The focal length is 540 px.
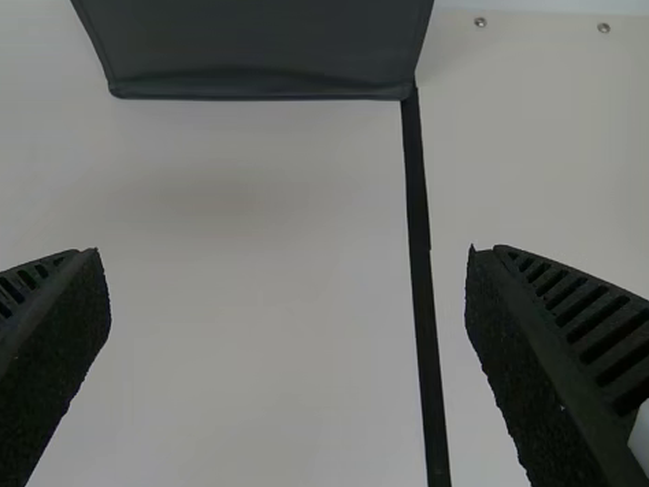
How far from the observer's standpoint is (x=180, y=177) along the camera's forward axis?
490 millimetres

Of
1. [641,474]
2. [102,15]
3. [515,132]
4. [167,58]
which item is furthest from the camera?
[515,132]

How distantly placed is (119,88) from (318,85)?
0.191 metres

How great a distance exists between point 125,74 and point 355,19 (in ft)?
0.738

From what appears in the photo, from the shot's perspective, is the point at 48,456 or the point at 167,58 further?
the point at 167,58

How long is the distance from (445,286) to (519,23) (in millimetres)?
327

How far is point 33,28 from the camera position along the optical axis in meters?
0.552

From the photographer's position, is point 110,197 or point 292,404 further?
point 110,197

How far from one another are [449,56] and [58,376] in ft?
1.796

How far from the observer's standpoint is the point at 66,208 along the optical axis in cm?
47.3

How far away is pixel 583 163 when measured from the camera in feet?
1.691

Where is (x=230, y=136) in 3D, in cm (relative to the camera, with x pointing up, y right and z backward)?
(10.2, -8.9, -51.0)

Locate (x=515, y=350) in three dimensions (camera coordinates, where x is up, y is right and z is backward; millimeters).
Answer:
(-18, 32, -90)

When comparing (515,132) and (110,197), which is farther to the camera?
(515,132)

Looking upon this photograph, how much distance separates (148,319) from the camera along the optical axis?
43.7 cm

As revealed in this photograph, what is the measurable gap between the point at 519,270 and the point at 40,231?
45.8 centimetres

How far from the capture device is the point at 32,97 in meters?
0.518

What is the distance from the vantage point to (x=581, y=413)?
71 mm

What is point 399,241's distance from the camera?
0.474 m

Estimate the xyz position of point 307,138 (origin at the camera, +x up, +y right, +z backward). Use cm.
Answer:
(10.0, -1.6, -51.3)

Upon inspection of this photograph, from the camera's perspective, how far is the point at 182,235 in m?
0.467

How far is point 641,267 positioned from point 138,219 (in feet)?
1.467

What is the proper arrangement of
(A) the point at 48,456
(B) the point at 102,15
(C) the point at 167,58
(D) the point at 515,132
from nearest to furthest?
(A) the point at 48,456, (B) the point at 102,15, (C) the point at 167,58, (D) the point at 515,132
